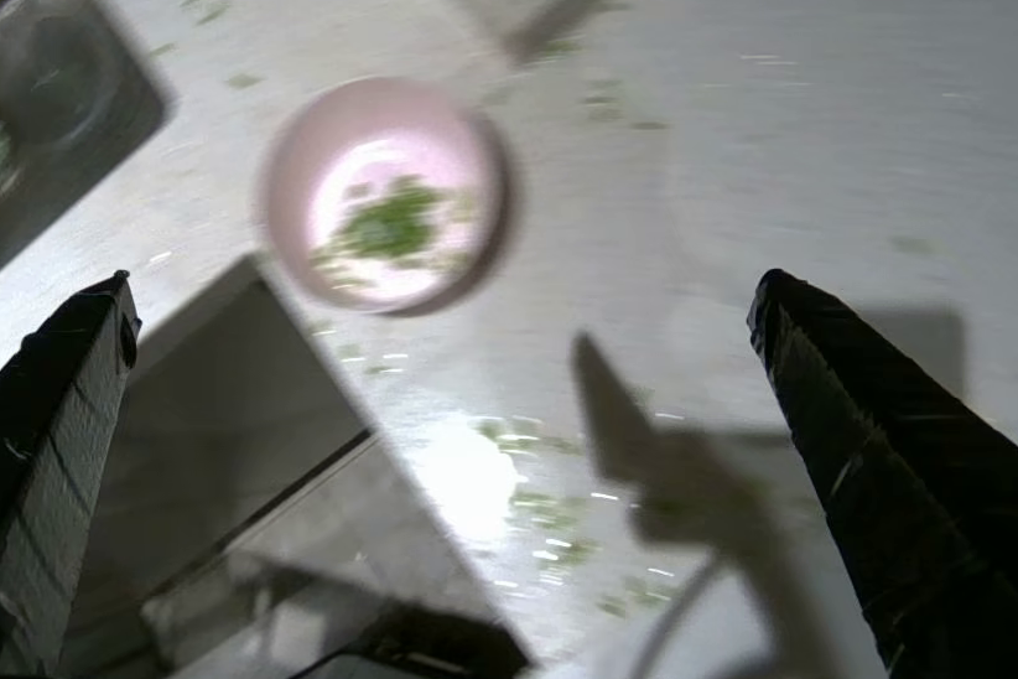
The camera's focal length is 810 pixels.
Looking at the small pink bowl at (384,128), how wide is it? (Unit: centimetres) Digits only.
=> 12.7
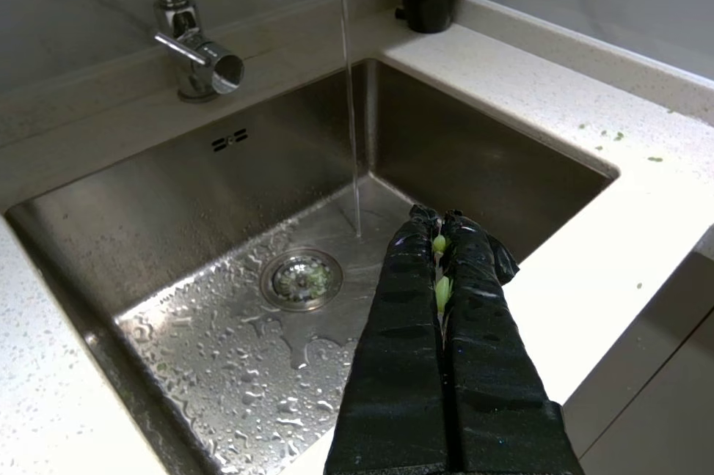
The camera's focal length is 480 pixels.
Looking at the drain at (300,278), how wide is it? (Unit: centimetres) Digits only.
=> 11.7
